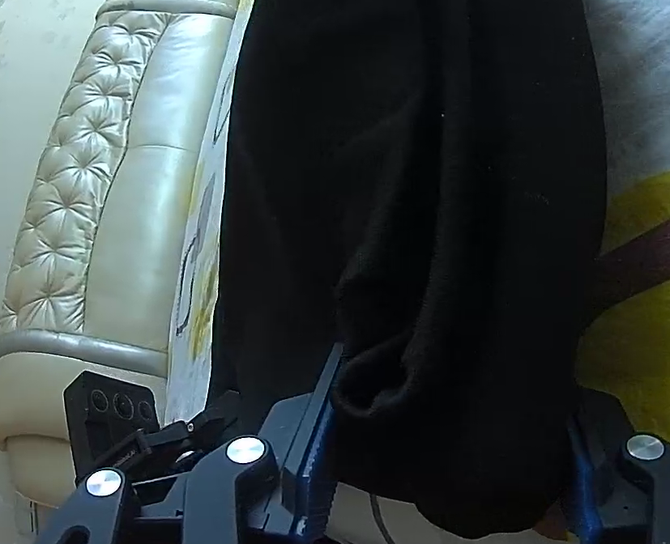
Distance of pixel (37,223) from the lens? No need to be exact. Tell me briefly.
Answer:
The range from the camera to pixel (37,223) is 124 cm.
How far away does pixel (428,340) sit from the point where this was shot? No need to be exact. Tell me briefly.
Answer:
From the viewpoint of this photo, pixel (428,340) is 10 cm away.
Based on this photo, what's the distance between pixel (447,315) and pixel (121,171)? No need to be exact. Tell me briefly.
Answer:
Measured in 3D, the distance from pixel (447,315) to pixel (121,171) is 143 cm.
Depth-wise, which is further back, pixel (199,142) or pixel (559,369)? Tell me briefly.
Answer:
Checking pixel (199,142) against pixel (559,369), the farther from the camera turns out to be pixel (199,142).
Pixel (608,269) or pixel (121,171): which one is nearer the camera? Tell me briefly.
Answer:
Between pixel (608,269) and pixel (121,171), the one closer to the camera is pixel (608,269).
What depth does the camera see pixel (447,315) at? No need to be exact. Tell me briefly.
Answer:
Looking through the camera, pixel (447,315) is about 9 cm away.
